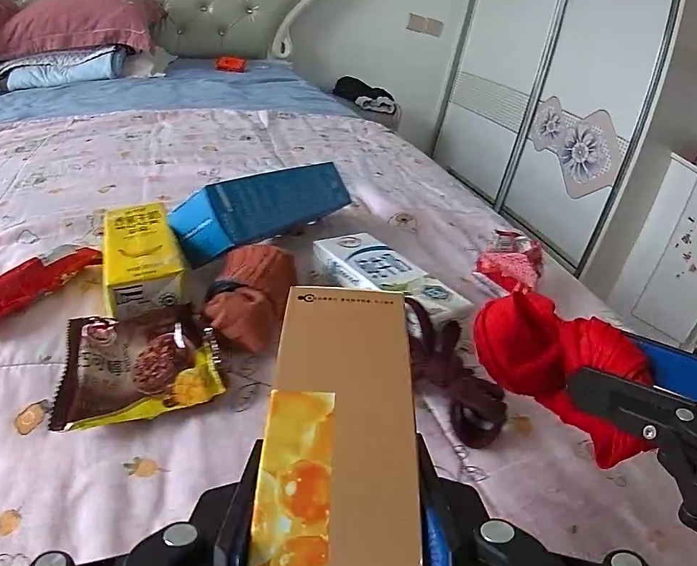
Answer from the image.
| the brown snack wrapper observed depth | 21.1 centimeters |
| blue box pixel | (265, 207) |
| long gold box (x, y) | (347, 473) |
| closest to lens, pixel (508, 195) or pixel (575, 310) | Pixel (575, 310) |
